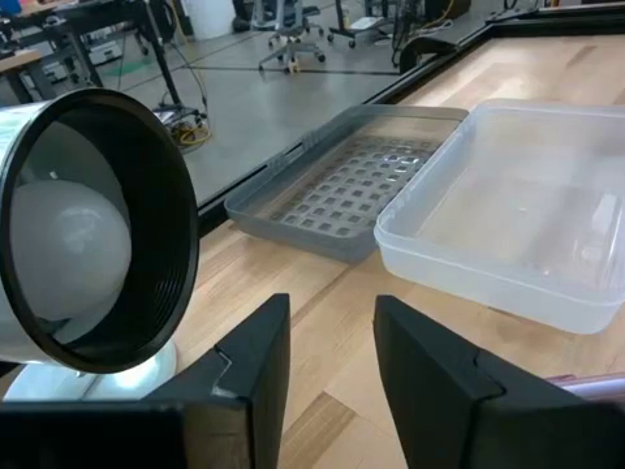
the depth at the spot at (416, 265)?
252 millimeters
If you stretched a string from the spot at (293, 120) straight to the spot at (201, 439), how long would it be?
2389 millimeters
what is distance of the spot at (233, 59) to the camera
3547 millimeters
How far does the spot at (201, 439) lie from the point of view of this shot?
37 millimeters
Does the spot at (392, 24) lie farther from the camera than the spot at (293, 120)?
yes
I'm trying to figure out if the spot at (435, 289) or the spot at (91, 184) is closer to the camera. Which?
the spot at (91, 184)
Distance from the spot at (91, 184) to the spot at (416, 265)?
180 millimeters
